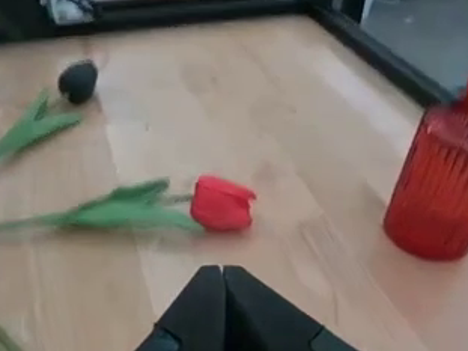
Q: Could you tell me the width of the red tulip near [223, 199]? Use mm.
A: Somewhere near 39 mm.
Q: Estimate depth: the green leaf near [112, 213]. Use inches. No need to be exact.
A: I'd estimate 13 in.
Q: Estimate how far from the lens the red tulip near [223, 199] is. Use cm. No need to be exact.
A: 33 cm, roughly.
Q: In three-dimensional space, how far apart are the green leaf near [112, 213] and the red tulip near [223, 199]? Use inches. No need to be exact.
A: The distance is about 3 in.
